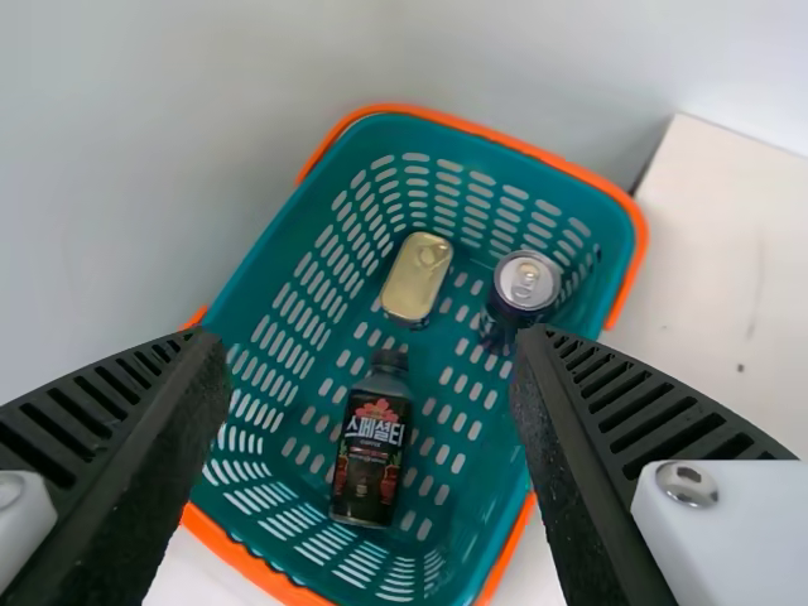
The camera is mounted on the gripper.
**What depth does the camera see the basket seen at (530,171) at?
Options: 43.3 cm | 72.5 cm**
43.3 cm

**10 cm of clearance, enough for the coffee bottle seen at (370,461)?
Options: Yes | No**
Yes

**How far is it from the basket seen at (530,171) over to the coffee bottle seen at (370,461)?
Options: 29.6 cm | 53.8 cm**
29.6 cm

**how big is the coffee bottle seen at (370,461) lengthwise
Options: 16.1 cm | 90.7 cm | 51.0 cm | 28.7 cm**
16.1 cm

